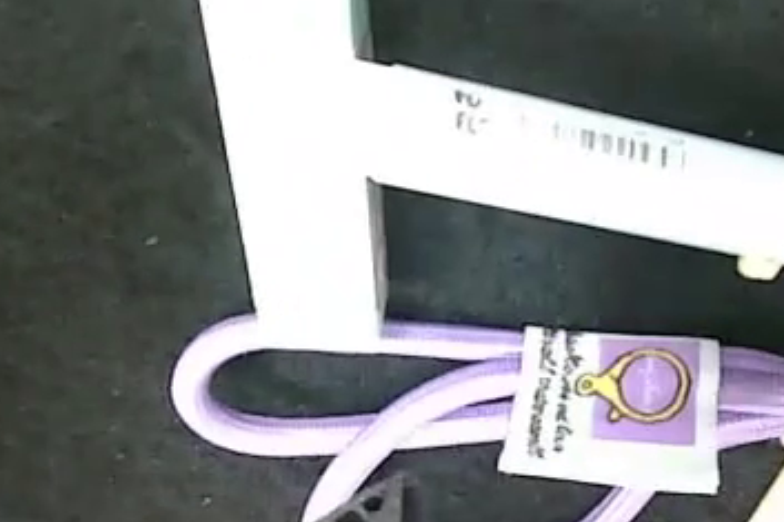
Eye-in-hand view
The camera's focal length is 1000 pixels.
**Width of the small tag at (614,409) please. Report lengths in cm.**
3.0 cm

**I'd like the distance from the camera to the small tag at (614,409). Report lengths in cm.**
14.7 cm

